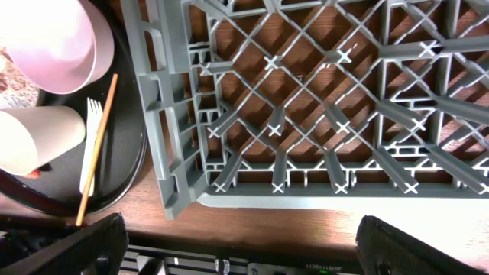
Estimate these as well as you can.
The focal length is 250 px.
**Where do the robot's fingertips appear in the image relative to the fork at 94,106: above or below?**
below

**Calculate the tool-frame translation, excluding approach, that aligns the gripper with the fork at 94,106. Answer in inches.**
left by 7.9 inches; down by 1.1 inches

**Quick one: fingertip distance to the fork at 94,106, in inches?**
12.5 inches

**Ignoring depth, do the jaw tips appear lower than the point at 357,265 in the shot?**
no

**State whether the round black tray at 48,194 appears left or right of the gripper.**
left

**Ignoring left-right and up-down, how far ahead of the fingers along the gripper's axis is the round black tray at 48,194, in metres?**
0.254 metres

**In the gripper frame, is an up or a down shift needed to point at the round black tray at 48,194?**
down

